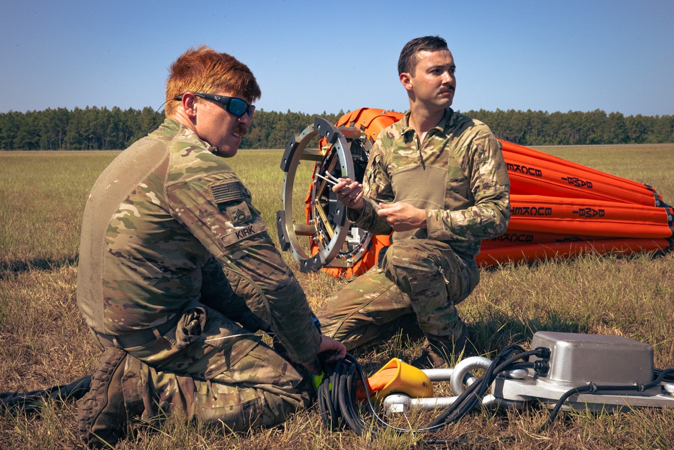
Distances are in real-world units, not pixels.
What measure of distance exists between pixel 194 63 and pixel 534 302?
3.76 metres

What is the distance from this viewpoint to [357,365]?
3139 millimetres

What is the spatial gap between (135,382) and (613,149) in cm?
6626

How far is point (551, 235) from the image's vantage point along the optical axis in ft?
22.4

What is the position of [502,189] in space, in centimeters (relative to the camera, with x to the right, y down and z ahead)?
(119, -26, 393)

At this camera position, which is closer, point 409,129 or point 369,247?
point 409,129

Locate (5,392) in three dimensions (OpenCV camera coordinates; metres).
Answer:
(-2.03, 1.03, 3.35)

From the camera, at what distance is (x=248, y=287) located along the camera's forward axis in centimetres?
273

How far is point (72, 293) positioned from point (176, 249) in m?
3.32

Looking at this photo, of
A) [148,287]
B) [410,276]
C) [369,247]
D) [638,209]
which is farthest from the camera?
[638,209]

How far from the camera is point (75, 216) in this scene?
11.2 meters

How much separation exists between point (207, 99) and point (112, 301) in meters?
1.16

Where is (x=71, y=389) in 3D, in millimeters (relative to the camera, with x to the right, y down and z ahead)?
(-1606, 993, 3293)

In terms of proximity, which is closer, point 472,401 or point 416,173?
point 472,401

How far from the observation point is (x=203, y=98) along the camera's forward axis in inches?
113

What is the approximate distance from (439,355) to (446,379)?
1.85 feet

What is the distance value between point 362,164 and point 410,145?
6.19ft

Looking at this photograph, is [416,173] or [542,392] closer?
[542,392]

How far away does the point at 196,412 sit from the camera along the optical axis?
2.92m

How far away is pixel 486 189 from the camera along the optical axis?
396 cm

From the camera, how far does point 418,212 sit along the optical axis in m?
3.91

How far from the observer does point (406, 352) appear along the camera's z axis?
166 inches

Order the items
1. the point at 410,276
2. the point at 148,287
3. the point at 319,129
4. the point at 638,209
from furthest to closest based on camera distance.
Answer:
the point at 638,209, the point at 319,129, the point at 410,276, the point at 148,287
